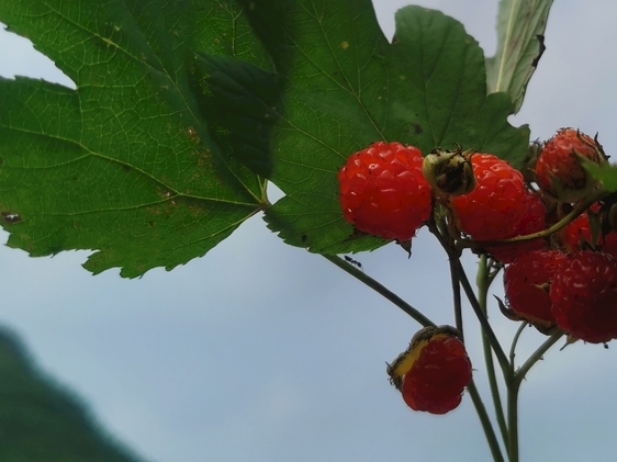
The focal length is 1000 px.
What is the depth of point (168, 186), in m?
0.16
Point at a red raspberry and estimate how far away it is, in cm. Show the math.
Position in the image: (385, 190)
Opposite edges: (368, 147), (406, 240)
Size in pixels = √((406 − 368)² + (240 − 147)²) = 100 px
Actual size ≈ 1.4 cm
Depth = focal length × actual size ÷ size in pixels = 1000 × 1.4 ÷ 100 = 14.0 cm
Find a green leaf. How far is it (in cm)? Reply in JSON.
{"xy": [347, 66], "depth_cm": 14.4}
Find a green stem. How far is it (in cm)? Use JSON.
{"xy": [473, 386], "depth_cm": 15.2}
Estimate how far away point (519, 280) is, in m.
0.15
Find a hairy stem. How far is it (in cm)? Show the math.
Position in the image: (488, 348)
Opposite edges: (481, 256), (504, 442)
Size in pixels = √((504 − 481)² + (442 − 256)²) = 187 px
Actual size ≈ 3.1 cm
Depth = focal length × actual size ÷ size in pixels = 1000 × 3.1 ÷ 187 = 16.6 cm
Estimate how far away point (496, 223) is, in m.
0.14
